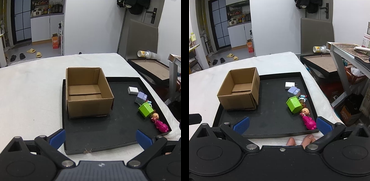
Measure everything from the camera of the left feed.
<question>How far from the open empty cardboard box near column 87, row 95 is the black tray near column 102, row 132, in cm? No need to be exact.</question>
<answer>Roughly 18 cm</answer>
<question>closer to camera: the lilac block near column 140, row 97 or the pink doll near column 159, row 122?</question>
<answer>The pink doll</answer>
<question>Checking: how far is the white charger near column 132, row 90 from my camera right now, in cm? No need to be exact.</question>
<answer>Roughly 55 cm</answer>
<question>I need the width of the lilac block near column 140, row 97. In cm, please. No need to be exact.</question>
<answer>Roughly 5 cm</answer>
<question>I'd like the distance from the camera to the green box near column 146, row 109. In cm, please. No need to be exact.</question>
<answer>Roughly 44 cm</answer>
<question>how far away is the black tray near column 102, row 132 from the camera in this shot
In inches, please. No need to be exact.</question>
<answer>Roughly 16 in</answer>
